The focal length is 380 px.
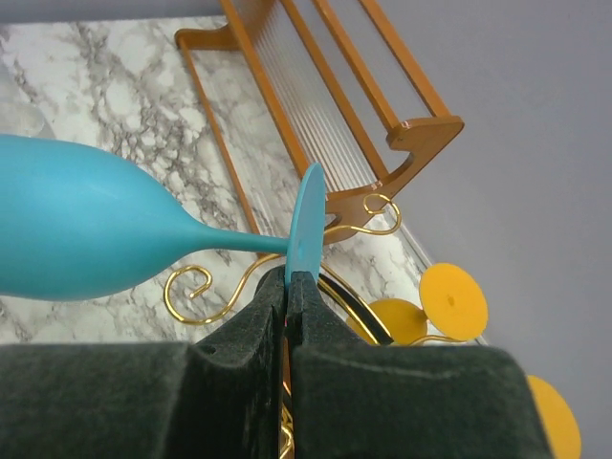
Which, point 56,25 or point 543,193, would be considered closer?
point 543,193

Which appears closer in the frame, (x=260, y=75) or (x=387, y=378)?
(x=387, y=378)

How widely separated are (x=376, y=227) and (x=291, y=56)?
434 mm

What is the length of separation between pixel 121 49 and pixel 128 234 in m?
0.70

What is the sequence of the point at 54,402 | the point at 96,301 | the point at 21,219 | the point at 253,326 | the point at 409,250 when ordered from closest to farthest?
the point at 54,402 → the point at 253,326 → the point at 21,219 → the point at 96,301 → the point at 409,250

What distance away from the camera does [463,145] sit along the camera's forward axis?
61.2cm

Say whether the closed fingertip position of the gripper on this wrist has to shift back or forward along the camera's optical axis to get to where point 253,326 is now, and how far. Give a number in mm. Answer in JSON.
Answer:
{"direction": "back", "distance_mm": 59}

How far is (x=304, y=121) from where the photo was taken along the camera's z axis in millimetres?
768

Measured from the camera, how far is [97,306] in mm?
486

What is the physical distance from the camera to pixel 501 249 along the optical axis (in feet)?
2.03

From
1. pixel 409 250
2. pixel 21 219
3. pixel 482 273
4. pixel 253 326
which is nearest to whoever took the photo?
pixel 253 326

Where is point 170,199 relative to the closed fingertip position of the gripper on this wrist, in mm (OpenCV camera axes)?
(-56, -33, 23)

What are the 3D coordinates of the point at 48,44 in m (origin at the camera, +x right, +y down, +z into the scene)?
(-0.451, -0.325, 0.646)

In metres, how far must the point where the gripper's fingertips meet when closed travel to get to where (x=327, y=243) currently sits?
0.50

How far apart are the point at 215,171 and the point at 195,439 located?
0.65 m

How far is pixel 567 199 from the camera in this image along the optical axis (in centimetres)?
51.6

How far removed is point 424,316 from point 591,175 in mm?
309

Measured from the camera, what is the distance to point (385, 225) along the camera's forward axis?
0.74m

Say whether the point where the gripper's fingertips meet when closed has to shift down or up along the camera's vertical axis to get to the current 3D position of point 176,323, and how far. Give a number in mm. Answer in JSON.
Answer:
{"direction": "down", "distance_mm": 108}

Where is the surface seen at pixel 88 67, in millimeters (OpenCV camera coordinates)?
(-386, -288, 654)

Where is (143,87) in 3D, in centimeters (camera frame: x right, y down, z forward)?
(-29.7, -26.1, 67.7)

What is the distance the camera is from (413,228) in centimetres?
75.1

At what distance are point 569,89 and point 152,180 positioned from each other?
0.53m

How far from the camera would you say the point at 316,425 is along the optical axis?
3.1 cm

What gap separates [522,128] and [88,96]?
27.05 inches

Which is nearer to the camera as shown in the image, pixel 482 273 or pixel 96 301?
pixel 96 301

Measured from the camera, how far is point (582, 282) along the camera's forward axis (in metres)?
0.54
